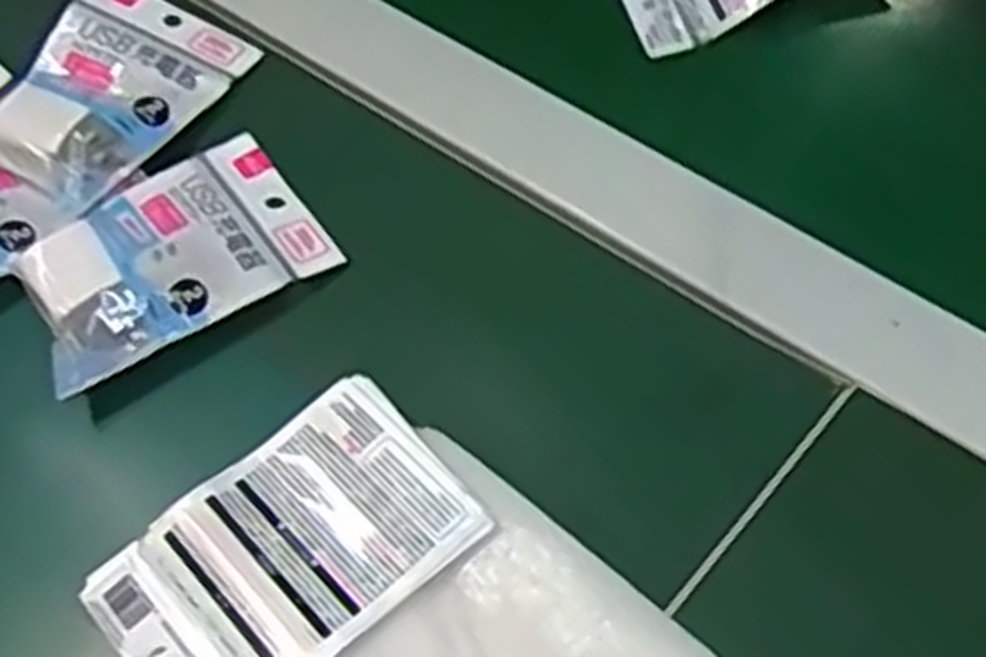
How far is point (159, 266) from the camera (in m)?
0.545
